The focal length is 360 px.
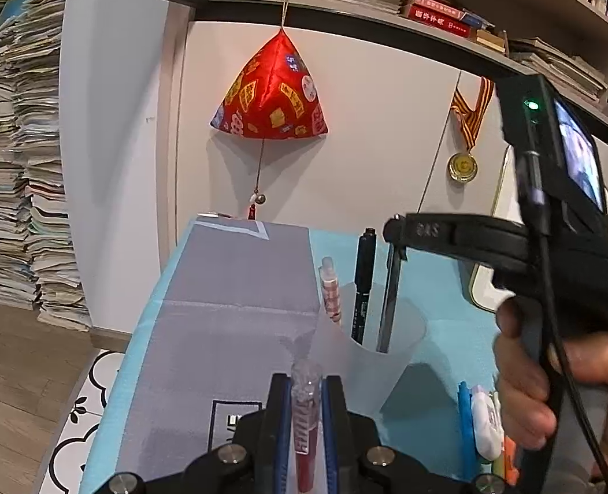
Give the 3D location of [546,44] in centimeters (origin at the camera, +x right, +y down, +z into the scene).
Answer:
(58.2, -52.9, 61.7)

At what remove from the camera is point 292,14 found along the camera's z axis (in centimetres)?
55.5

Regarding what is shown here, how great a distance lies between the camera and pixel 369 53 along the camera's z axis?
0.575 meters

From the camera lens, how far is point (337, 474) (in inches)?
2.73

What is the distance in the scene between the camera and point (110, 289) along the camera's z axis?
2.522 feet

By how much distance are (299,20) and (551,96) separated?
1.883 feet

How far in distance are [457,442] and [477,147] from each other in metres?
0.600

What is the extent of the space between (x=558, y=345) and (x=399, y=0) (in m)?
0.714

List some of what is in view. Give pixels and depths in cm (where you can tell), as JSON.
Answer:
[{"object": "clear cap", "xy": [306, 383]}, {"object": "pink patterned pen", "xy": [329, 289], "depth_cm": 20.4}, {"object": "black marker", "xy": [363, 278], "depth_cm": 25.3}, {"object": "translucent cup", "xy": [390, 370], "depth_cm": 21.8}]

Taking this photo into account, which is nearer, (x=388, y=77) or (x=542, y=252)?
(x=542, y=252)

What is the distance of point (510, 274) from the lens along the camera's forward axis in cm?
12.7

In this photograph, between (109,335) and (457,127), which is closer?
(457,127)

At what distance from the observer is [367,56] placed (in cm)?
58.0

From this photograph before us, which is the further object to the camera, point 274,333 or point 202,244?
point 202,244

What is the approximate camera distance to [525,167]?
11.9 cm

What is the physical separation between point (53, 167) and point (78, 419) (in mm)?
613

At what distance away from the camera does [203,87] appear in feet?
1.987

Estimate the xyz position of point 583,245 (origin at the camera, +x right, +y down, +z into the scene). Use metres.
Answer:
(0.101, -0.004, 0.100)
